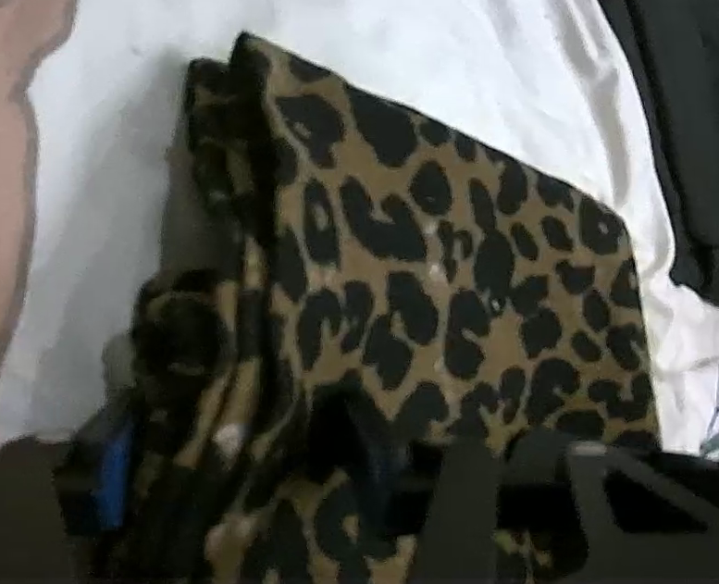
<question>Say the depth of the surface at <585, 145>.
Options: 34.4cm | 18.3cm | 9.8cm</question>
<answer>34.4cm</answer>
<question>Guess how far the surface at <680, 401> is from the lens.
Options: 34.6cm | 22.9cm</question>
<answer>34.6cm</answer>
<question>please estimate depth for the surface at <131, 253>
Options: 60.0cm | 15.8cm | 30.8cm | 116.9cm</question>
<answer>15.8cm</answer>
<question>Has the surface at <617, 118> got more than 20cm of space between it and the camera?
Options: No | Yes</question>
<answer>Yes</answer>
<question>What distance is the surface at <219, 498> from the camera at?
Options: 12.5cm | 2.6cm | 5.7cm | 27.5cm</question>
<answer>12.5cm</answer>
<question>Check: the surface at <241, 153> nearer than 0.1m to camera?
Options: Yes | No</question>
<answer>No</answer>
